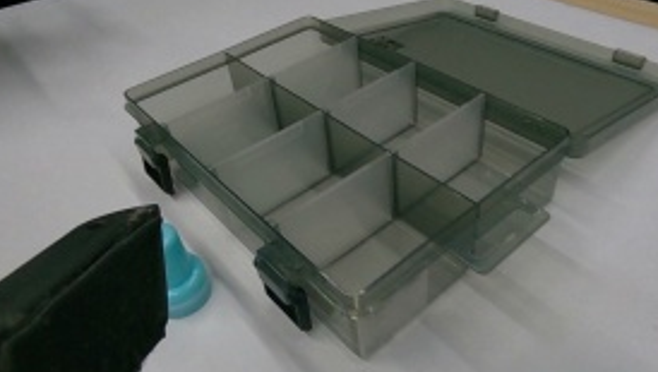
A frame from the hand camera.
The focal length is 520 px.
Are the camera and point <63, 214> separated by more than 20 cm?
yes

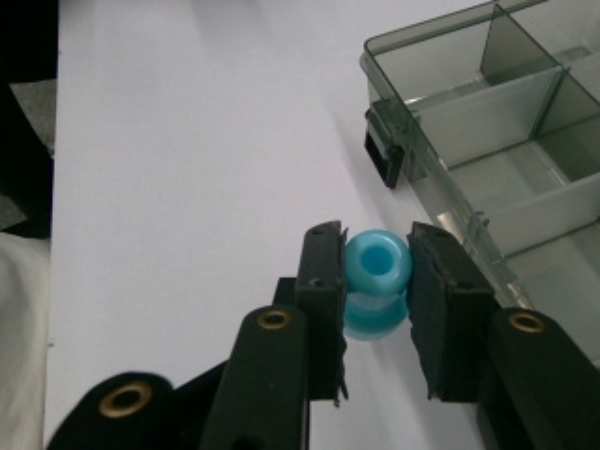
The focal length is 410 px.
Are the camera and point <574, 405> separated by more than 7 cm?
no

